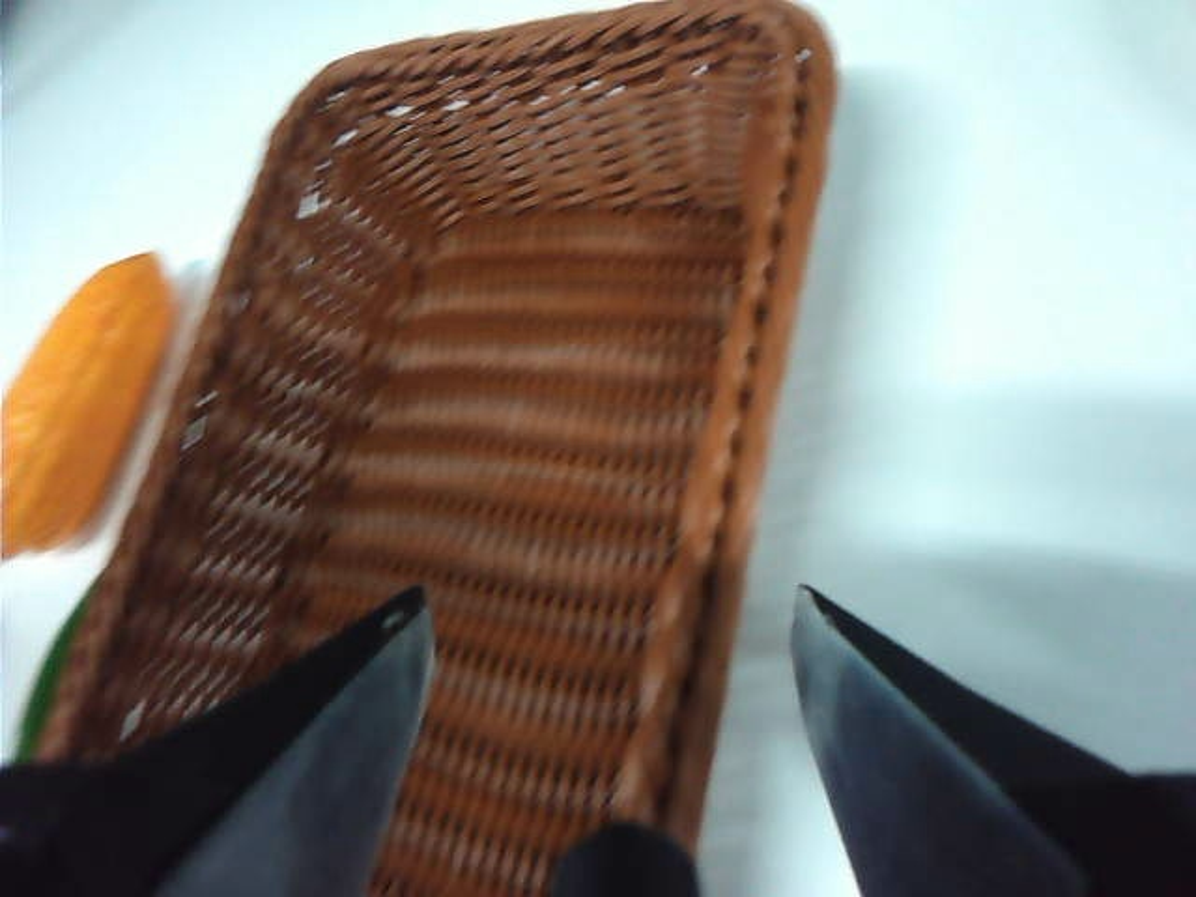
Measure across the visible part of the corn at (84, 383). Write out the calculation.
Real span ≈ 13.0 cm
Endpoints: (10, 555), (140, 255)
Span in the image = √((140 - 10)² + (555 - 255)²) = 327 px
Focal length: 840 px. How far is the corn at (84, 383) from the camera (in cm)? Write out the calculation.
Depth = focal length · real span / span in the image = 840 · 13.0 / 327 = 33.4 cm
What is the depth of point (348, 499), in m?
0.294
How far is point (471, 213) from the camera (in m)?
0.318
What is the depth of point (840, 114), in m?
0.287
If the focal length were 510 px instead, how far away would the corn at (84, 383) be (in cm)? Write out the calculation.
Depth = focal length · real span / span in the image = 510 · 13.0 / 327 = 20.3 cm
